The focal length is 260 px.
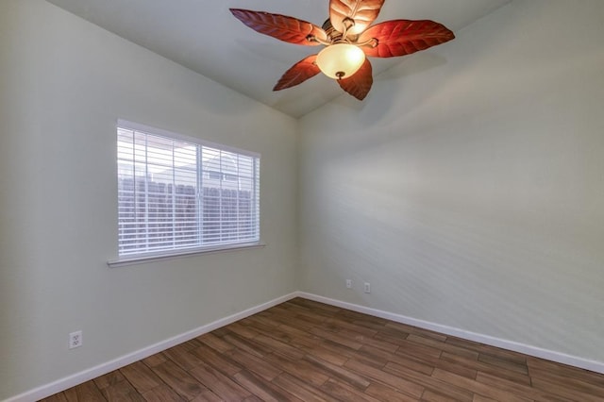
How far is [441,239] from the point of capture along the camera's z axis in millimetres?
2715

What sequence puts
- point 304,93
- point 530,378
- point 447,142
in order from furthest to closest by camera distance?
point 304,93
point 447,142
point 530,378

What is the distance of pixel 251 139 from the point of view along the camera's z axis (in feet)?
10.6

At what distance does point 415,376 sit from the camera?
2.01 meters

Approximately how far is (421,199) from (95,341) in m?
3.16

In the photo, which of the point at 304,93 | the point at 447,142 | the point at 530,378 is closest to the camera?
the point at 530,378

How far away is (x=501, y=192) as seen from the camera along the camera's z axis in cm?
244

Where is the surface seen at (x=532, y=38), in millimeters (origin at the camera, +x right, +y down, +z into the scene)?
(2048, -1445, 2330)

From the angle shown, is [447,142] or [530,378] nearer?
[530,378]

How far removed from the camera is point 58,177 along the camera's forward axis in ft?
5.99

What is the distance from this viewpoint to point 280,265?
362 cm

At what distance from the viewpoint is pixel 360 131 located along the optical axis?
10.9 ft

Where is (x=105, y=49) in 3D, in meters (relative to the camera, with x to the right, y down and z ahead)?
(-1.53, -1.18, 2.05)

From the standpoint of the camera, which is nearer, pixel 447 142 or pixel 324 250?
pixel 447 142

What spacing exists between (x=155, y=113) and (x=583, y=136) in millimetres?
3594

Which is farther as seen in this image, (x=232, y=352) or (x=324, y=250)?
(x=324, y=250)

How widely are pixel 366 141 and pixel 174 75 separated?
2.20m

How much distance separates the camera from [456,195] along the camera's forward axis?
2.65 metres

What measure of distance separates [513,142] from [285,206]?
2608 millimetres

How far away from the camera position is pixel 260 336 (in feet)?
8.67

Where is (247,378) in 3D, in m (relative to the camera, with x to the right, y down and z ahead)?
(-0.41, 1.34, 1.98)

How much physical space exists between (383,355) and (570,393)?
1.24 meters

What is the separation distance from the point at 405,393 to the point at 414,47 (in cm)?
229
